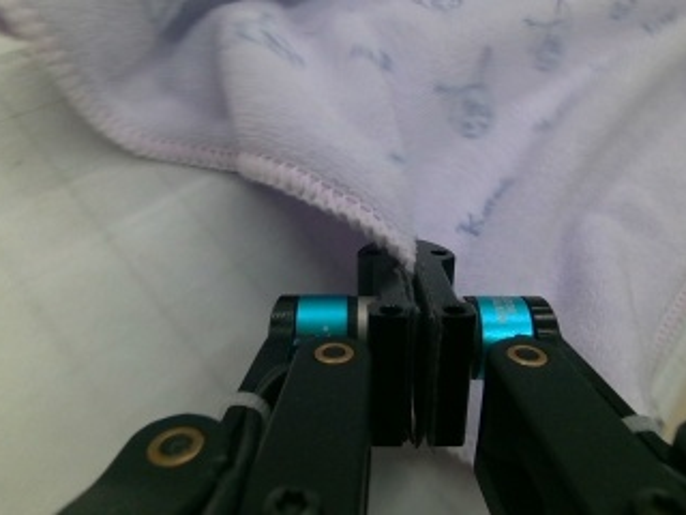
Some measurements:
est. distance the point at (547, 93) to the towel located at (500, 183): 2.3 in
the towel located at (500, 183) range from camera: 5.3 in
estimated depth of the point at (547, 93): 6.6 in
